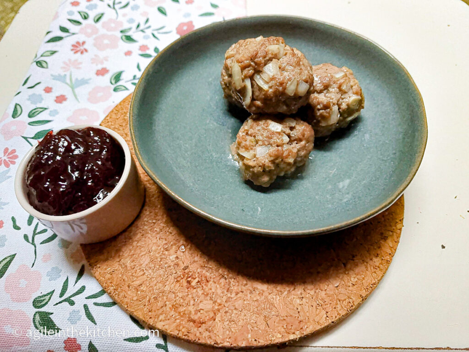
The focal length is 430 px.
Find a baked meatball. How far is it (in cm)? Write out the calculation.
Pixel: (267, 76)
Edge pixels: (223, 64), (310, 87)
Size in pixels = √((310 − 223)² + (87 − 64)²) = 90 px
Real size ≈ 5.4 cm
Depth = focal length × real size ÷ size in pixels = 430 × 5.4 ÷ 90 = 25.8 cm
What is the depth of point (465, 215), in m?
0.286
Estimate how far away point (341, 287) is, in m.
0.247
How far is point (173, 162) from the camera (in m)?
0.272
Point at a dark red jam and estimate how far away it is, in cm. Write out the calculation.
Pixel: (73, 170)
Edge pixels: (27, 197), (118, 144)
Size in pixels = √((118 − 27)² + (197 − 144)²) = 105 px
Real size ≈ 5.8 cm
Depth = focal length × real size ÷ size in pixels = 430 × 5.8 ÷ 105 = 23.8 cm
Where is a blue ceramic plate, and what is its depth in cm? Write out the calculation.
Pixel: (334, 166)
Edge pixels: (130, 119), (423, 147)
Size in pixels = √((423 − 130)² + (147 − 119)²) = 294 px
Real size ≈ 19.2 cm
Depth = focal length × real size ÷ size in pixels = 430 × 19.2 ÷ 294 = 28.1 cm
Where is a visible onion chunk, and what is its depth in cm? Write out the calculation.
Pixel: (248, 92)
Edge pixels: (246, 106), (248, 78)
Size in pixels = √((248 − 246)² + (106 − 78)²) = 28 px
Real size ≈ 1.7 cm
Depth = focal length × real size ÷ size in pixels = 430 × 1.7 ÷ 28 = 26.1 cm
